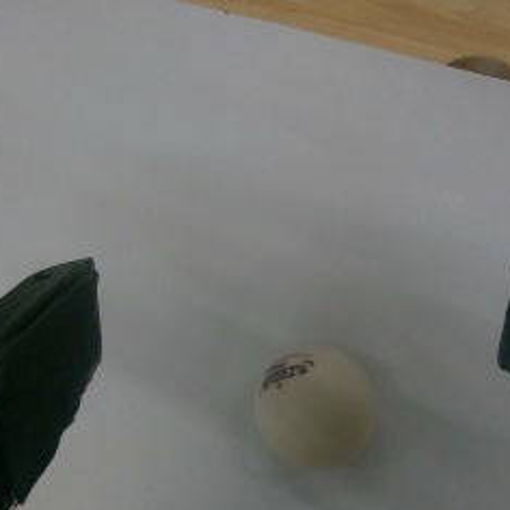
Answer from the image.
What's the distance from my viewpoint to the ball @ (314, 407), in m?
0.145 meters
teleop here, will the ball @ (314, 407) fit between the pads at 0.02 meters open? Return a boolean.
False
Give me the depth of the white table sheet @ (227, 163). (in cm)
23.6 centimeters
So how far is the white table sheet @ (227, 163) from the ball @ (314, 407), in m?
0.134 meters
